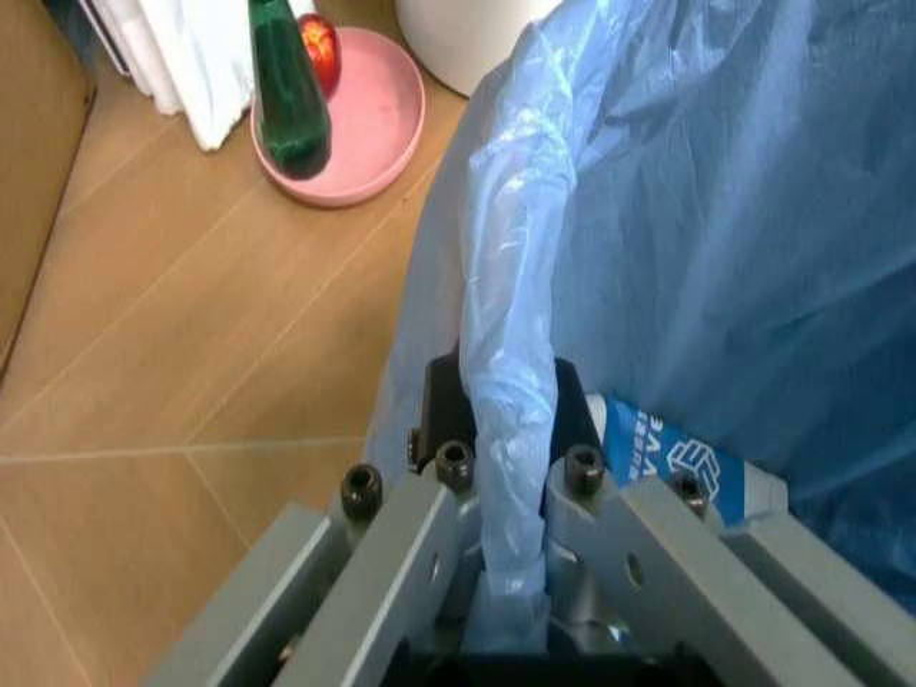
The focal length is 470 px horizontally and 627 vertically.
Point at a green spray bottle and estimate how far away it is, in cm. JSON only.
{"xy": [289, 100], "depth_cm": 49.2}
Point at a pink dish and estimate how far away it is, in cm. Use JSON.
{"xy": [377, 138], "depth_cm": 57.5}
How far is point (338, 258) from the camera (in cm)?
52.1
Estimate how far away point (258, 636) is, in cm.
6.7
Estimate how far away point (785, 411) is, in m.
0.223
